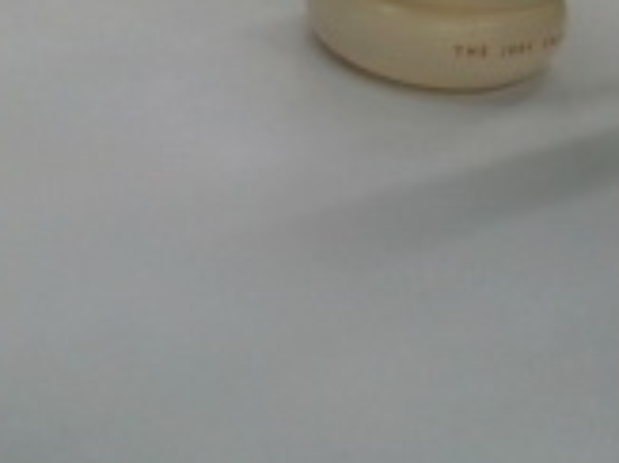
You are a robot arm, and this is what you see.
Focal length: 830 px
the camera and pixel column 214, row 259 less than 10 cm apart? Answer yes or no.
no
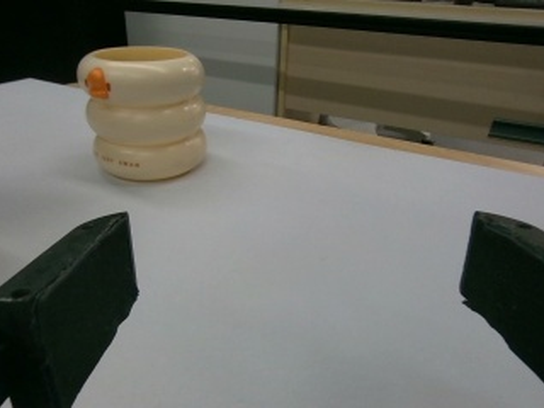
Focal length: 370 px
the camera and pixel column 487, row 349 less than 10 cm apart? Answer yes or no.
no
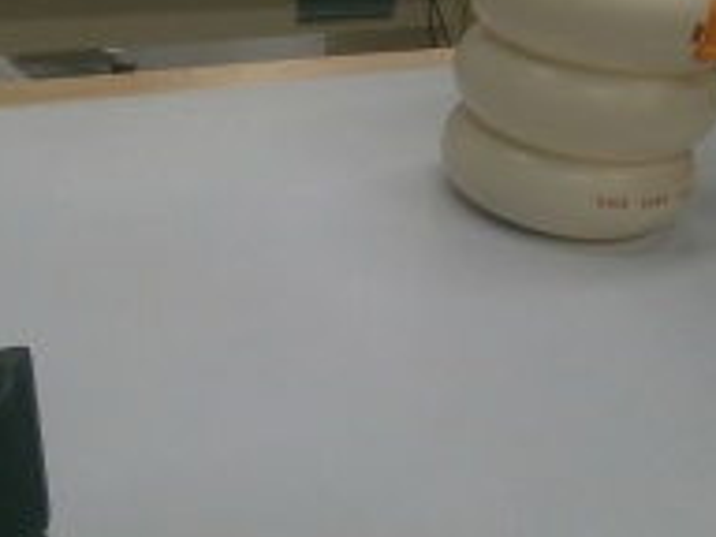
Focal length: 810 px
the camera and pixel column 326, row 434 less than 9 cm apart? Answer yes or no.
no
